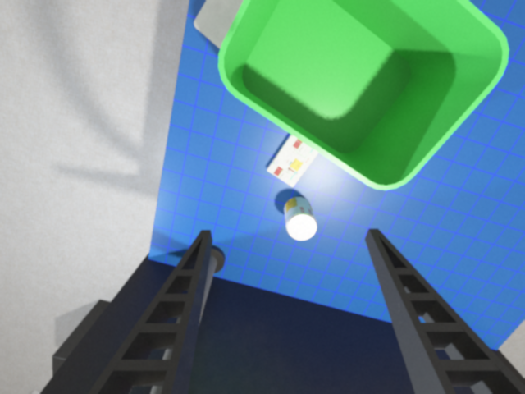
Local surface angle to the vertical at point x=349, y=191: 90 degrees
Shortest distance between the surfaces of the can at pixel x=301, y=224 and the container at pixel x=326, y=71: 13.9 cm
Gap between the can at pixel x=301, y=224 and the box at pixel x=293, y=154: 3.5 cm
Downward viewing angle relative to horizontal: 68 degrees
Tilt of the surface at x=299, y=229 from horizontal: 0 degrees
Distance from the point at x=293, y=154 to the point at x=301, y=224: 17.2 cm
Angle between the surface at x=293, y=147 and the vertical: 90 degrees
